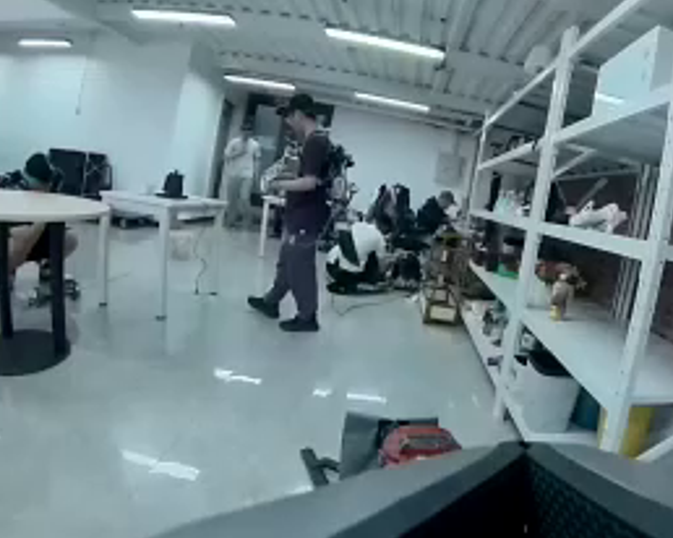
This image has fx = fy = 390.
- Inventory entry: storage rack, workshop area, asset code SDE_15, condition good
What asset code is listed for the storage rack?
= SDE_15
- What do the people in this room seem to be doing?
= Working on equipment in a workshop
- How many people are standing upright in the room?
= Two
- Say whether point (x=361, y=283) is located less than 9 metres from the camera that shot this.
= Yep
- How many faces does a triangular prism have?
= Five faces
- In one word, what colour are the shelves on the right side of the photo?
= White
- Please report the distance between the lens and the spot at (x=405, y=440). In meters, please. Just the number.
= 0.93
